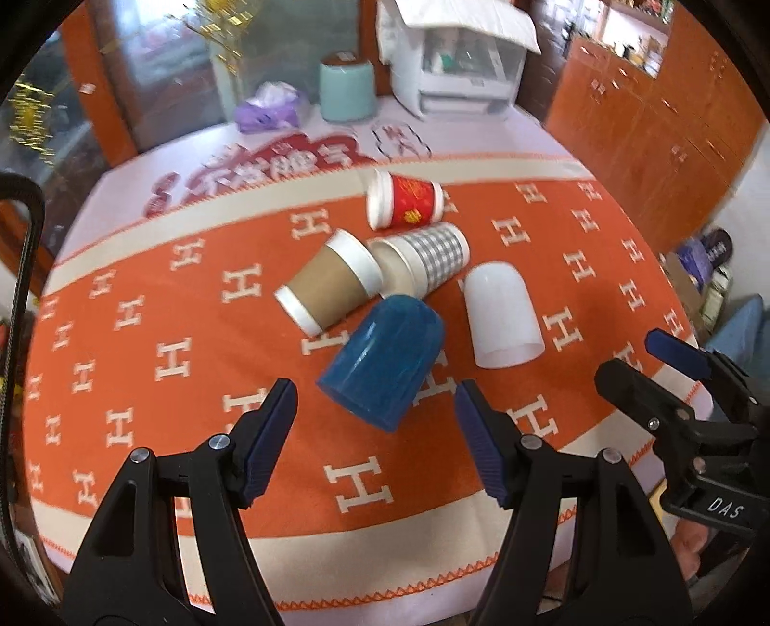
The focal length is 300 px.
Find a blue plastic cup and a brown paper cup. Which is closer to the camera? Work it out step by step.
Blue plastic cup: pixel (378, 372), depth: about 21.7 cm
Brown paper cup: pixel (340, 279), depth: about 25.5 cm
Depths: 21.7 < 25.5
Answer: blue plastic cup
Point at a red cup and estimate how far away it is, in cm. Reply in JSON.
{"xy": [397, 201], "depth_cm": 31.7}
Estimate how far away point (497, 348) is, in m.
0.235
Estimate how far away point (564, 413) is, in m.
0.252
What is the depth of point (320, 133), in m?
0.501
